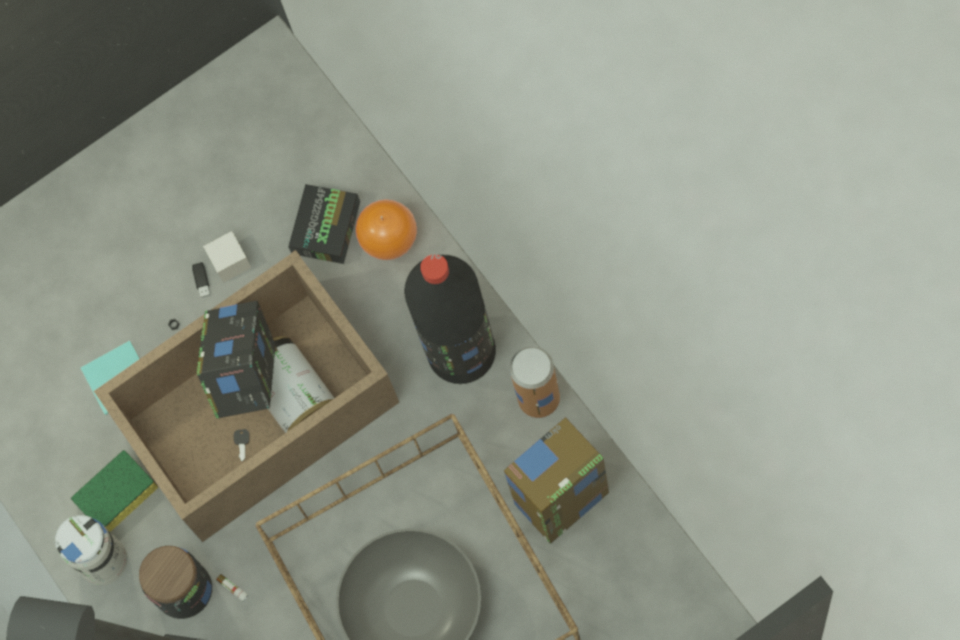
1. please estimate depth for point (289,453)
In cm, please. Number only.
282
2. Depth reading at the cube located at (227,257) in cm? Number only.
296
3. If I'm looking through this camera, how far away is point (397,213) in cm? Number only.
293
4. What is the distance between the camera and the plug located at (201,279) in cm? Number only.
298
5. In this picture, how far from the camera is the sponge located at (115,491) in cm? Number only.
288
